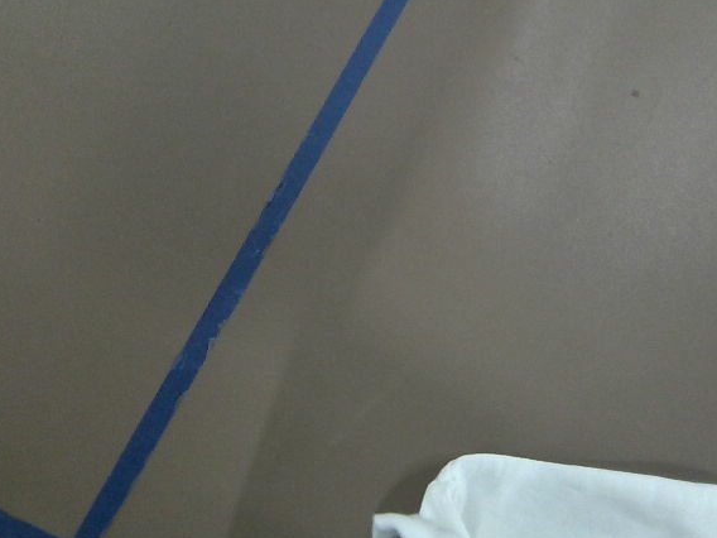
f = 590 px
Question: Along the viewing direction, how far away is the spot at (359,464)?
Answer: About 234 mm

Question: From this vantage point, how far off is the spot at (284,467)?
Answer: About 231 mm

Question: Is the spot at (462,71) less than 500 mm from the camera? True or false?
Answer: True

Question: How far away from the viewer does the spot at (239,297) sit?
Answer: About 239 mm

